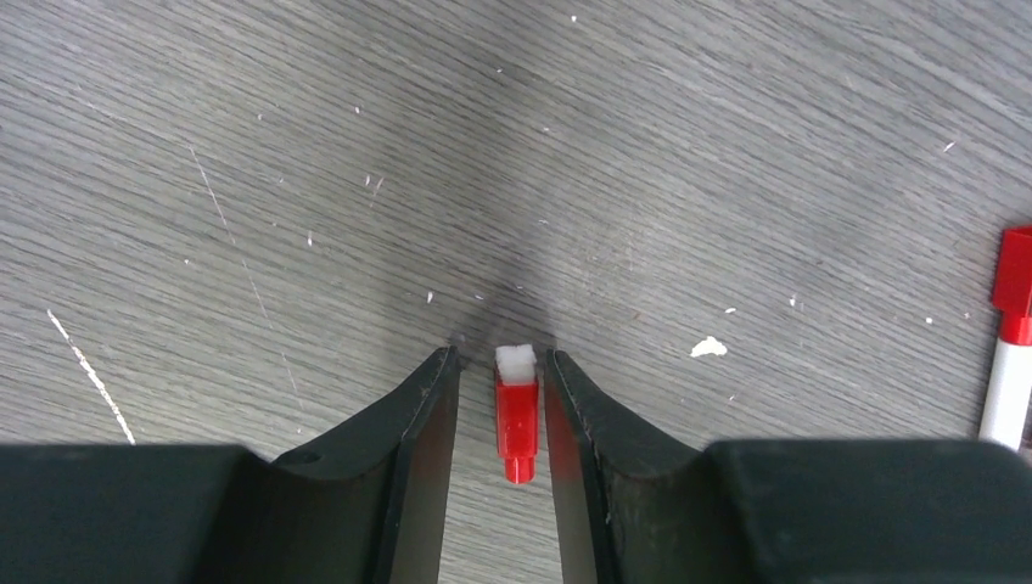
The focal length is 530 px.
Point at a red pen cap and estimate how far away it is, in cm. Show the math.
Position in the image: (1011, 292)
Endpoints: (1011, 229), (1011, 343)
Size in pixels = 343 - 229 = 114 px
Physical size ≈ 3.4 cm
Depth = focal length · physical size / size in pixels = 530 · 3.4 / 114 = 15.8 cm
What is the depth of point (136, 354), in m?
0.145
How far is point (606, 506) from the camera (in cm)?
5.3
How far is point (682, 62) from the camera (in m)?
0.128
